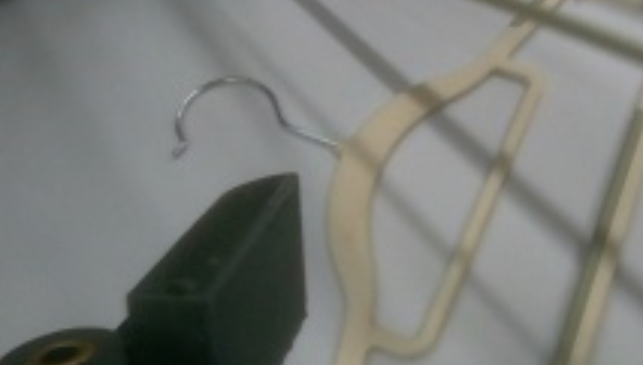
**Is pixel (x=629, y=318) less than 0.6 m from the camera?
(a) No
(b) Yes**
b

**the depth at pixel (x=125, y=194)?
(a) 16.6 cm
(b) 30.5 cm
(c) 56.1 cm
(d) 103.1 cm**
b

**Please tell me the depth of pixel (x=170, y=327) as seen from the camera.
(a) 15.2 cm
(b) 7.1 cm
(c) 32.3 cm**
b

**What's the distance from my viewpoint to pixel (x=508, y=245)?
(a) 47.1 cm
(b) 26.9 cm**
b

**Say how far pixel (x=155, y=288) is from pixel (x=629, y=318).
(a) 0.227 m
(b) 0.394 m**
a

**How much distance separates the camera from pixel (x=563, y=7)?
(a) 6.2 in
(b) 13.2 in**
b

